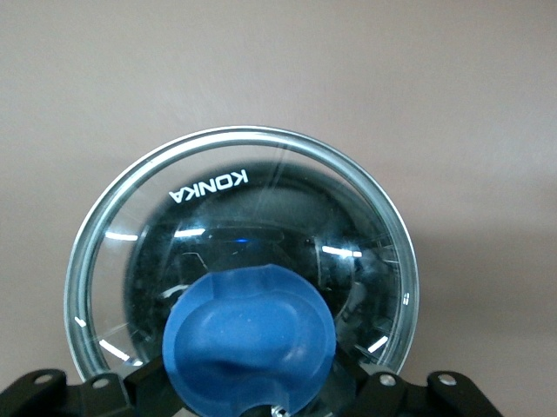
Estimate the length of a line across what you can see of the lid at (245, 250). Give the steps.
Actual size ≈ 16.7 cm
Opposite edges: (71, 254), (411, 248)
Size in pixels = √((411 - 71)² + (254 - 248)²) = 340 px
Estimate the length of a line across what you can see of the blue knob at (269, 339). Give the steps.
Actual size ≈ 6.1 cm
Opposite edges: (163, 346), (334, 335)
Size in pixels = √((334 - 163)² + (346 - 335)²) = 171 px
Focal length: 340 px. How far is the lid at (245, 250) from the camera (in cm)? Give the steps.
Depth = focal length × actual size / size in pixels = 340 × 16.7 / 340 = 16.7 cm
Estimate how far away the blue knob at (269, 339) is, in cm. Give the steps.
Depth = focal length × actual size / size in pixels = 340 × 6.1 / 171 = 12.1 cm
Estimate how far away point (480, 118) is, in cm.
27.4
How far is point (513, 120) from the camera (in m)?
0.274
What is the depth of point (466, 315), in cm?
29.6
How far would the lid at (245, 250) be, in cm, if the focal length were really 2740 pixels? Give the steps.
Depth = focal length × actual size / size in pixels = 2740 × 16.7 / 340 = 134.6 cm
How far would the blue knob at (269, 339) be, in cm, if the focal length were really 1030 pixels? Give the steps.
Depth = focal length × actual size / size in pixels = 1030 × 6.1 / 171 = 36.7 cm
